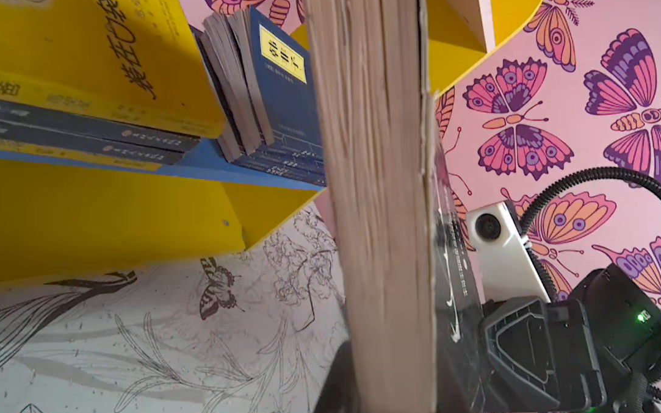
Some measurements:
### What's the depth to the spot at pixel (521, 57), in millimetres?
749 mm, roughly.

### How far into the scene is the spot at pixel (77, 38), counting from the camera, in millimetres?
The camera is 195 mm from the spot at pixel (77, 38).

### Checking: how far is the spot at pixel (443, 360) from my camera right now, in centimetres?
Its depth is about 8.5 cm.

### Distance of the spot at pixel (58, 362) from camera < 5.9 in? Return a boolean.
False

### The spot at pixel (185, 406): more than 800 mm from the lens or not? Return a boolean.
False

